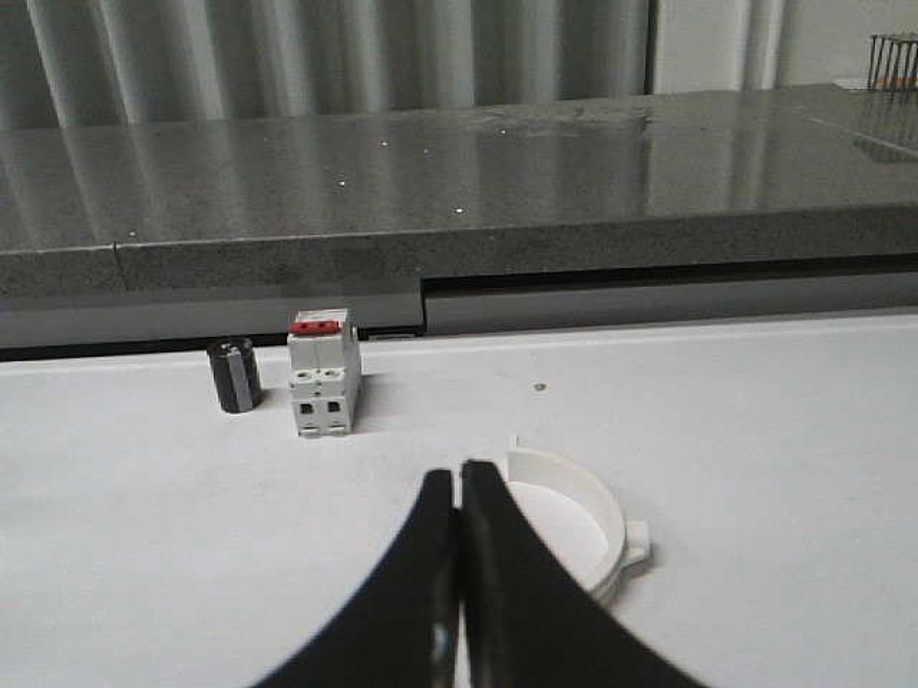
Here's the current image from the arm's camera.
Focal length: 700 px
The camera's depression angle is 28 degrees.
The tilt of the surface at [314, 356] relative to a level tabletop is 83 degrees.
